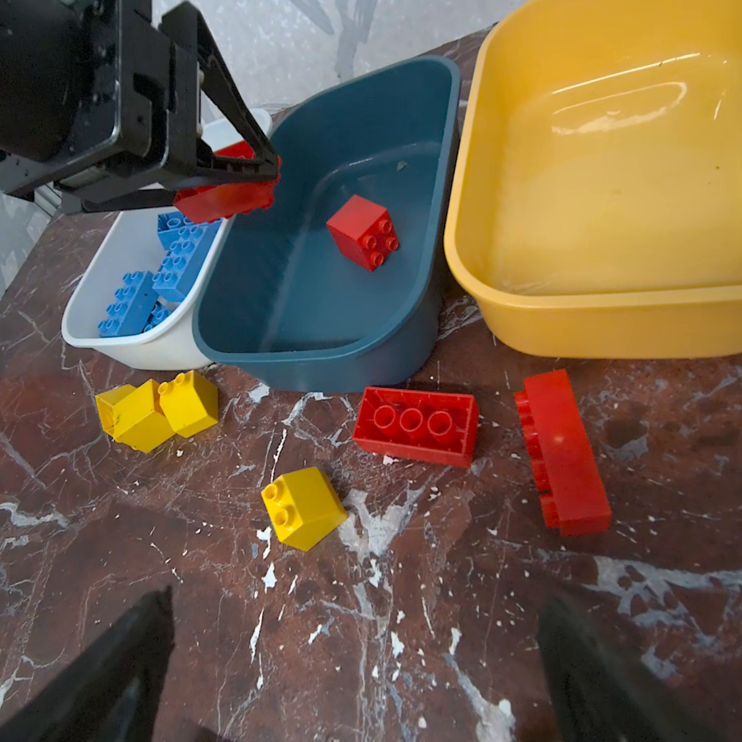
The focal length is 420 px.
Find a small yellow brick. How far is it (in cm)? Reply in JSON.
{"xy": [144, 431], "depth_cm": 32.0}
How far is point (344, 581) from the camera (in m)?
0.226
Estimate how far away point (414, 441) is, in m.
0.230
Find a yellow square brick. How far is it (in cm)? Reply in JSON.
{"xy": [305, 508], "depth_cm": 22.7}
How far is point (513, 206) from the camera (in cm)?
28.8
